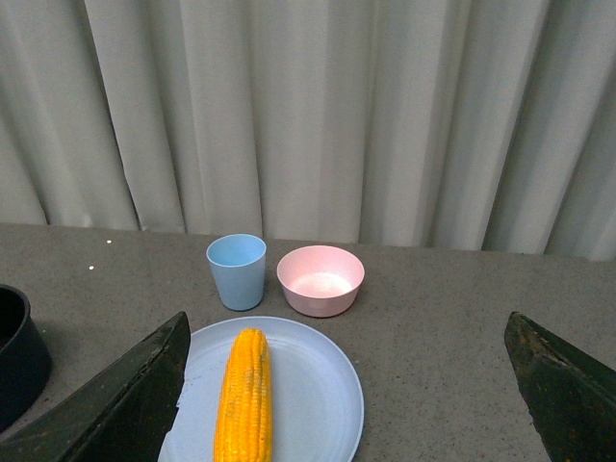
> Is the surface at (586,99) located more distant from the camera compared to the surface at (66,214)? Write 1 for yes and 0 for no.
0
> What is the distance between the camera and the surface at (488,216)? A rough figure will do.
626 mm.
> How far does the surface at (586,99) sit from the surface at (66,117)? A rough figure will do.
749 mm.
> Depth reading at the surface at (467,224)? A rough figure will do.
641 mm.
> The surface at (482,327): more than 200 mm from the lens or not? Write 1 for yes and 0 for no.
1
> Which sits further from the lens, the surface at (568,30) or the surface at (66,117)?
The surface at (66,117).
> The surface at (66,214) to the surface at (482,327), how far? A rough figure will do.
723 mm.
